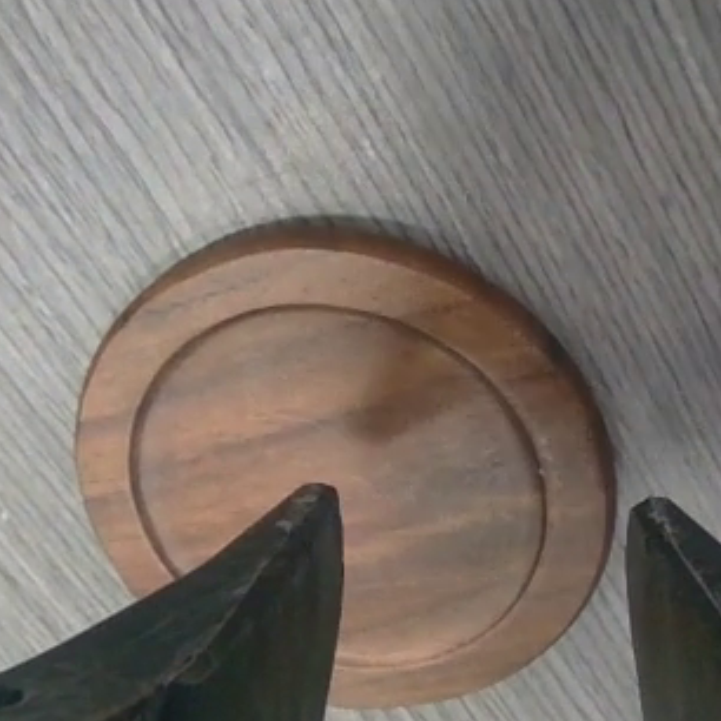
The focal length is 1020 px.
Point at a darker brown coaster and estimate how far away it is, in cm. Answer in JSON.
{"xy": [316, 359], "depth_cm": 15.7}
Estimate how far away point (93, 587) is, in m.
0.191
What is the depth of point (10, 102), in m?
0.151
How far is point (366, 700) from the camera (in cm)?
18.6
